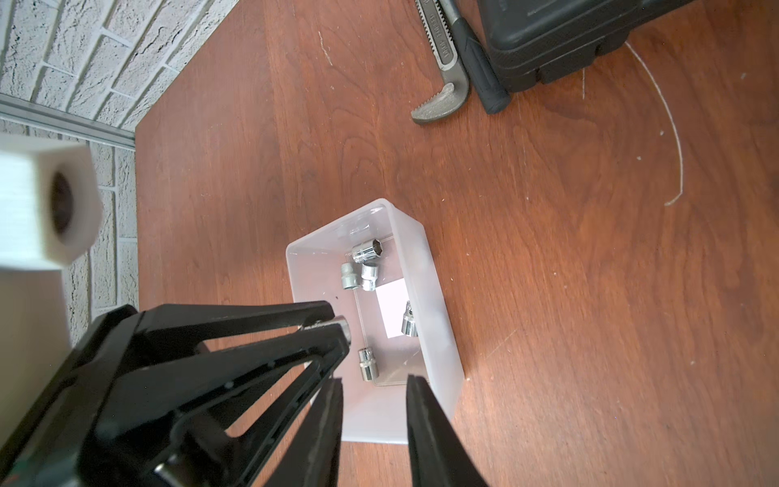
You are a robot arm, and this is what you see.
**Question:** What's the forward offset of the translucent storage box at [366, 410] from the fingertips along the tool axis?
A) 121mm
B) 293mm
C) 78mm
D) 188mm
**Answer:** C

